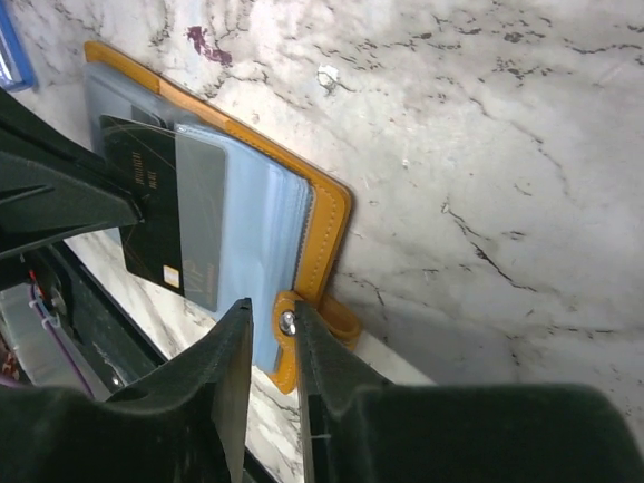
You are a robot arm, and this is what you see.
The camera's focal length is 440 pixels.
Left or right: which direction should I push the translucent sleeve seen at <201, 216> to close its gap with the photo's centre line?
Right.
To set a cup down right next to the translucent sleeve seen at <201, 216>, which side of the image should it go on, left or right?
Left.
